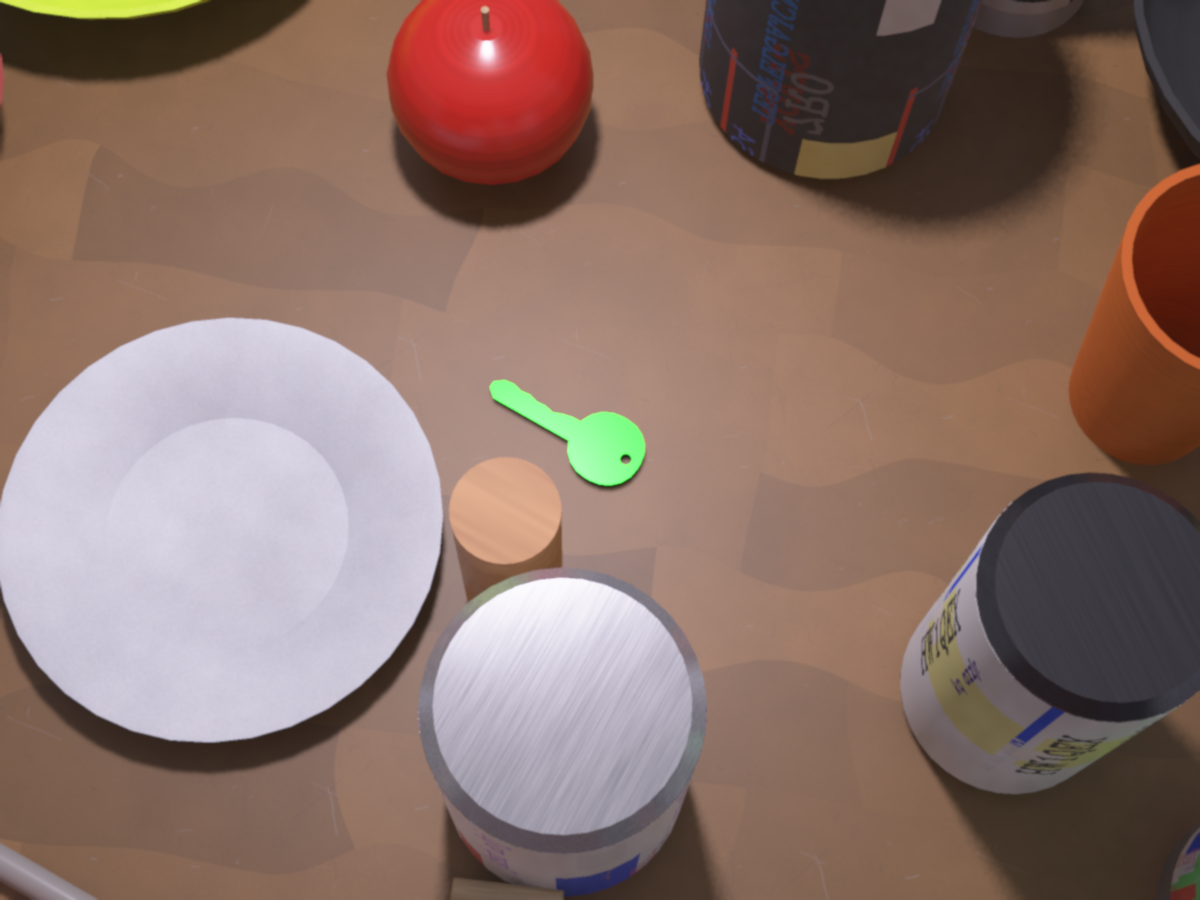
Prompt: Let me know the depth of the key at 584,438. I need it in m.
Response: Around 0.596 meters

Prompt: Which lies at the greater depth: the plate at 219,530 or the cylinder at 505,523?
Response: The plate

Prompt: Checking: how far is the spot at pixel 242,695 from my camera right now? I need it in m.
Response: Around 0.556 meters

Prompt: how far away is the can at 563,727 from the camera in this shot
I need it in m.
Response: Around 0.456 meters

Prompt: What's the range from the camera to the spot at pixel 178,646? I need it in m.
Response: Around 0.569 meters

Prompt: Find the distance between the can at 563,727 and the key at 584,438. I need it in m.
Response: Around 0.158 meters

Prompt: For this image, determine the depth of the spot at pixel 879,804. I need it in m.
Response: Around 0.560 meters

Prompt: How far is the spot at pixel 15,175 from where the picture was taken? I need it in m.
Response: Around 0.630 meters

